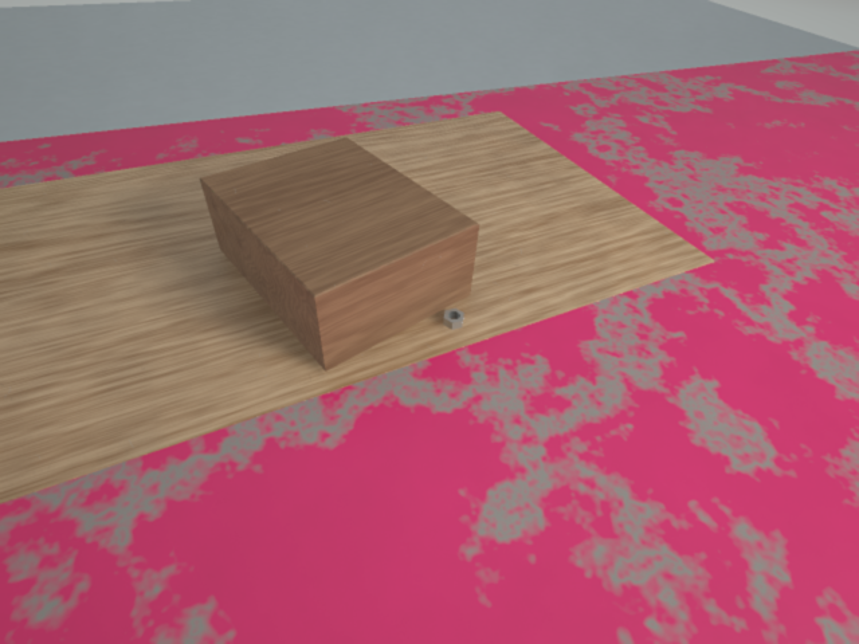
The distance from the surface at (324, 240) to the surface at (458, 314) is 10.1 cm.
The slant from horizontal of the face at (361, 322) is 90 deg.
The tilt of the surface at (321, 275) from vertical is 90 deg.
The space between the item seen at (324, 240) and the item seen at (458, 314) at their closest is 0.6 cm.
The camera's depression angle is 44 deg.
